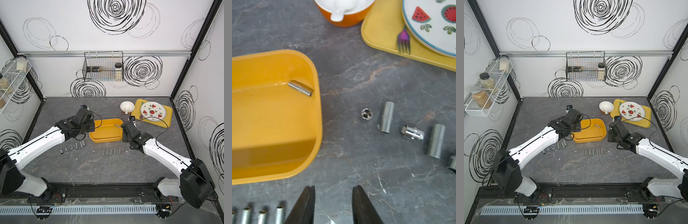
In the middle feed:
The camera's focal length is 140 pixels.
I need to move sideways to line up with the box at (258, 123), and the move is 132mm to the left.
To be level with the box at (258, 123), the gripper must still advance 147mm.
